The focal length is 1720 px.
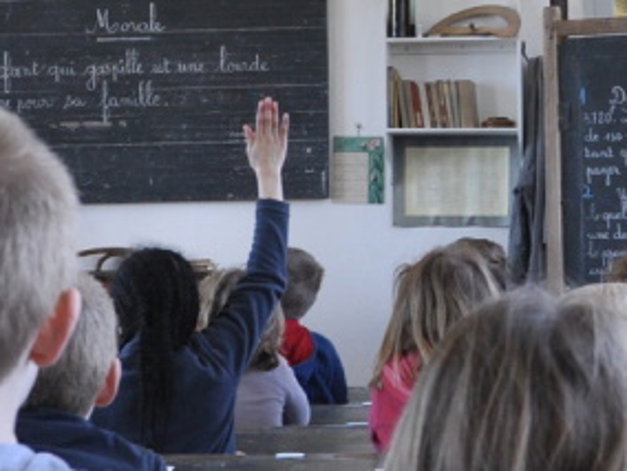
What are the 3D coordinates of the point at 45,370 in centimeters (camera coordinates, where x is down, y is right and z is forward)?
(13, -25, 170)

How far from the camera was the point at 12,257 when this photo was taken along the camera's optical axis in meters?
1.20

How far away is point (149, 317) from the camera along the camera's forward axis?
2569 millimetres

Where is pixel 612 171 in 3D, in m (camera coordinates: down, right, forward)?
(-0.18, 0.81, 4.60)

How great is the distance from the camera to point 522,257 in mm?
5194

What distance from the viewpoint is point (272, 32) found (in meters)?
6.37

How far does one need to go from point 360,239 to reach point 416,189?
0.89 feet

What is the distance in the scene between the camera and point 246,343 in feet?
8.60

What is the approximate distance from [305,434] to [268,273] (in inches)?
29.9

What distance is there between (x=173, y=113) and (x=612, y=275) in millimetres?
3211

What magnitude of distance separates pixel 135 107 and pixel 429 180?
1109 millimetres

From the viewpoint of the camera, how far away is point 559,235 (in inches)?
182

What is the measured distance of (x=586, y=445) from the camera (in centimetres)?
104

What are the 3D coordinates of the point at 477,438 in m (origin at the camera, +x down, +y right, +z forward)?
(0.12, 0.10, 1.05)

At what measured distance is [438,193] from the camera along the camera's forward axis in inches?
246

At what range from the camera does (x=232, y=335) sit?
2.62 metres

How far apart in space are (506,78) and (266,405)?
9.16ft

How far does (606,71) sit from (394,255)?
1.77 metres
